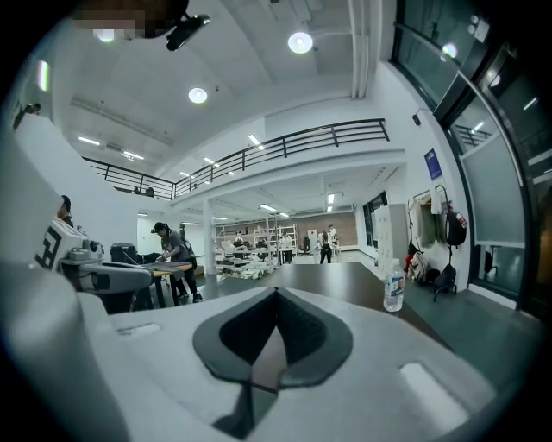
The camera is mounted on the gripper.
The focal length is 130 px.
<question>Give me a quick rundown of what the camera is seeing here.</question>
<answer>It's a fisheye view of a bright two-level workshop with white walls, ceiling lights and a railed upper floor. The gripper is in the foreground by a dark table, and a few people are standing or working further back. Bags and clothing hang along the right-hand wall near tall windows.</answer>
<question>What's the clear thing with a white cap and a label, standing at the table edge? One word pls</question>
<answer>Bottle</answer>
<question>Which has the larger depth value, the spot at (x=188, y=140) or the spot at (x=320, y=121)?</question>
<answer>spot at (x=188, y=140)</answer>
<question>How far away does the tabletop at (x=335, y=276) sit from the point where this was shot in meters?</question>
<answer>0.91</answer>
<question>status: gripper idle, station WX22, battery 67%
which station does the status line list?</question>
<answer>The station is WX22.</answer>
